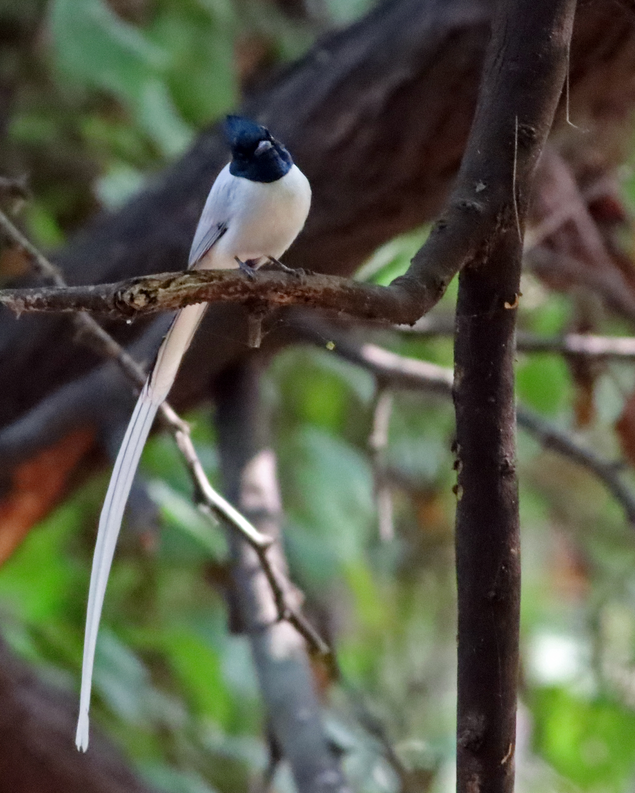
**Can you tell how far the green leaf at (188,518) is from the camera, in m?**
1.386 meters

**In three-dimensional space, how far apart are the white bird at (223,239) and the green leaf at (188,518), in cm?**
57.6 centimeters

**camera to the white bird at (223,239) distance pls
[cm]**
84.2 centimeters

